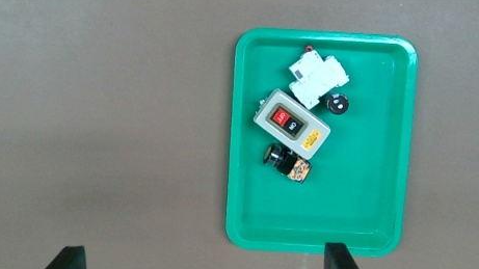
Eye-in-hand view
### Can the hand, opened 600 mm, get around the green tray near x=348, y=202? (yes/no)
Yes.

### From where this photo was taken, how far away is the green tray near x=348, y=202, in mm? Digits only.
625

